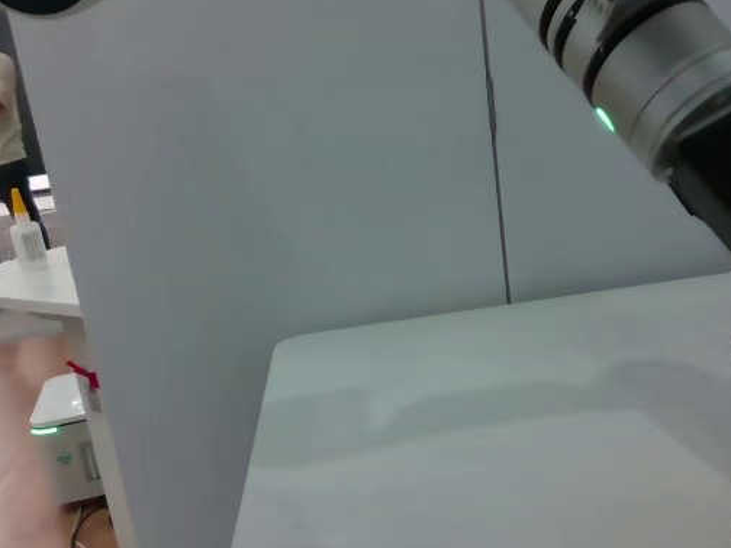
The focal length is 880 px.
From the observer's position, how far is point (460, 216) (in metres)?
0.804

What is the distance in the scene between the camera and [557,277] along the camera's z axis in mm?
827

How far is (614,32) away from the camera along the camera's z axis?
16.23 inches

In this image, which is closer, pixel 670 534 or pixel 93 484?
pixel 670 534

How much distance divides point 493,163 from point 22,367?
3306 mm

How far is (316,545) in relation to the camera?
0.455 metres

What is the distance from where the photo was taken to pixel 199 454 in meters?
0.849

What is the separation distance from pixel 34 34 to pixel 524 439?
0.518 metres

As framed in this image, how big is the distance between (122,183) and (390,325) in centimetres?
26.8

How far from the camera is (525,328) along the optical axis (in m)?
0.741

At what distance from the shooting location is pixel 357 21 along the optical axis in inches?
29.56

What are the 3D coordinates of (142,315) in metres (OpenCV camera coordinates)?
(-0.205, 0.038, 0.810)

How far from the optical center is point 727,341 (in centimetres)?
66.7

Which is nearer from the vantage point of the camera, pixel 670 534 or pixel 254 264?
pixel 670 534

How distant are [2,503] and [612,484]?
2.400 meters

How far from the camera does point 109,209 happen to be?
0.784 metres

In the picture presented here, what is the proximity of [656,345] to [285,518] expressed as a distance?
0.336 m

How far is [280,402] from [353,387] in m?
0.056

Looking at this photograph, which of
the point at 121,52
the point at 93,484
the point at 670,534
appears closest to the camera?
the point at 670,534

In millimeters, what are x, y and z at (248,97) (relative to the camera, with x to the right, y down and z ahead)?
(-101, -152, 764)

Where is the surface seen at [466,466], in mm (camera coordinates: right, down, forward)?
(60, 115, 521)

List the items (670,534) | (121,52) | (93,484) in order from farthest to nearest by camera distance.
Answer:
(93,484)
(121,52)
(670,534)

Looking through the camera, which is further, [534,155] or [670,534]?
[534,155]
